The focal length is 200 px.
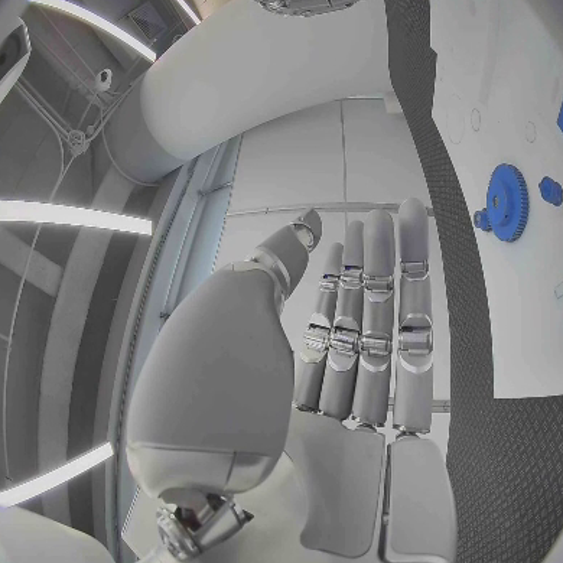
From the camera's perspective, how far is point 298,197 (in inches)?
50.95

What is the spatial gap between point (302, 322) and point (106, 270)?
185.2cm

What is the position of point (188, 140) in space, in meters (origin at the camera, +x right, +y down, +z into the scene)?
(-0.794, -0.979, 1.430)

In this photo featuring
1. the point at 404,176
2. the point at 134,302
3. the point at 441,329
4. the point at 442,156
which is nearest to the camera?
the point at 442,156

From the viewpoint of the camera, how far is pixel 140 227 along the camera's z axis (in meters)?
1.294

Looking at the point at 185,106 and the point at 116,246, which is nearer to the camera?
the point at 185,106

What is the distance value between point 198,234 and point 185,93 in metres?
1.260

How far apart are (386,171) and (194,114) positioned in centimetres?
141.2

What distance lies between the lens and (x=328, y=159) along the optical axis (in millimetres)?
1297

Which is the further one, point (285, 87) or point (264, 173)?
point (264, 173)

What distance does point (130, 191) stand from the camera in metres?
1.674

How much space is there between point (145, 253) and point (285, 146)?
1.495 m

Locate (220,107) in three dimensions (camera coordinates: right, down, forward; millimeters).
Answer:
(-444, -1024, 1197)

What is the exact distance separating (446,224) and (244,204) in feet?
4.529

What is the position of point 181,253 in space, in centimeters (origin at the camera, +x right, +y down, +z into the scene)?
(-113.9, -26.8, 205.9)

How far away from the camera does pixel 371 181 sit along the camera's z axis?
1.128 meters

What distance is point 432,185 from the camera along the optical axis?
12.28 inches

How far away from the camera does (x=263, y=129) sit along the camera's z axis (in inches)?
66.45

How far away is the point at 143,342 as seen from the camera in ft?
5.097

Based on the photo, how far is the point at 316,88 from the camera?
1066 millimetres

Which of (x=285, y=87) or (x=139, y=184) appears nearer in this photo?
(x=285, y=87)

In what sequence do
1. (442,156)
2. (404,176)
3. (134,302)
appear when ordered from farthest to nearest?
(134,302) > (404,176) > (442,156)

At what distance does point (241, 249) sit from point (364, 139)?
43.52 inches
